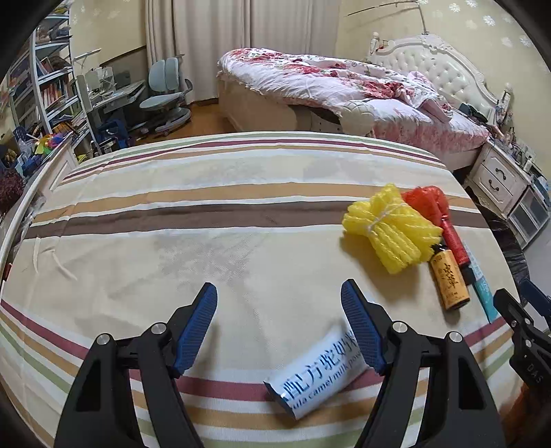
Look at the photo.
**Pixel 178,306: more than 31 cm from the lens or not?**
no

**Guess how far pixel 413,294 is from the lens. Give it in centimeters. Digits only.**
14.0

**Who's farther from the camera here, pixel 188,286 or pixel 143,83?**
pixel 143,83

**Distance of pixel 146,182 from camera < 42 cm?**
yes

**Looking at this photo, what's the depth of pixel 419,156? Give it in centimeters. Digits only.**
29.5

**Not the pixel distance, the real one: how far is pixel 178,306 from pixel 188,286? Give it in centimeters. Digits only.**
1.7

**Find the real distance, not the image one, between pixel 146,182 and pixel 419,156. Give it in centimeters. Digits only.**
42.8

